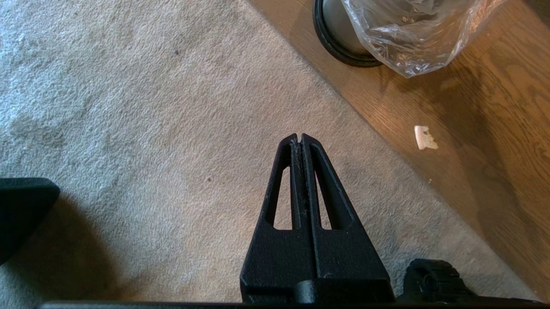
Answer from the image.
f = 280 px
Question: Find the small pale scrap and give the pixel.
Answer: (425, 137)

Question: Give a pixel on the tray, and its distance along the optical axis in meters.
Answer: I'd need a view that shows the tray, and this one doesn't.

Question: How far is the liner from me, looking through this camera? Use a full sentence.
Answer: The camera is separated from the liner by 0.362 meters.

